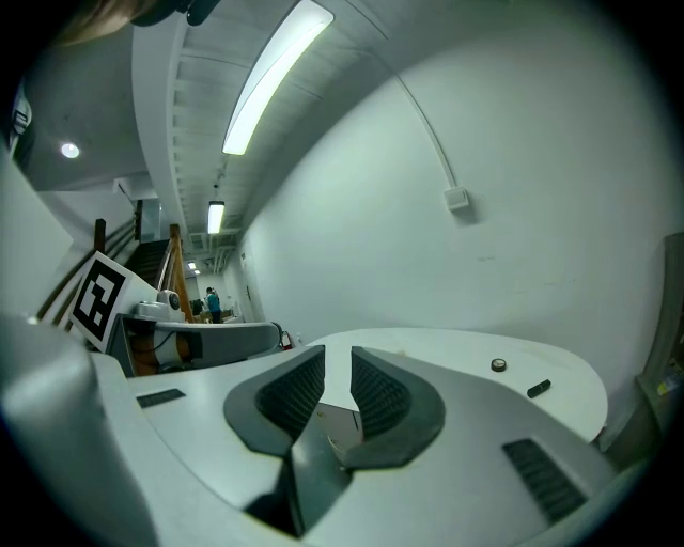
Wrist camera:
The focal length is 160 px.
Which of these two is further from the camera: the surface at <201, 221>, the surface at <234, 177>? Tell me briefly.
It's the surface at <201, 221>.
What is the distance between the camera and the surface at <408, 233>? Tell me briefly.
That's 0.77 m.
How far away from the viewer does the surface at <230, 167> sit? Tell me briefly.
Roughly 1.58 m from the viewpoint.
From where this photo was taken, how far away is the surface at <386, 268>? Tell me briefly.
It's 0.90 m away.
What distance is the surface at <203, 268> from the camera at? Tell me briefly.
About 4.20 m from the camera.
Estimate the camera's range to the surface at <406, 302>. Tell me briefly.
About 0.83 m.
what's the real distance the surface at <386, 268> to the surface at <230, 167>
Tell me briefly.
Around 2.16 m, point to point.
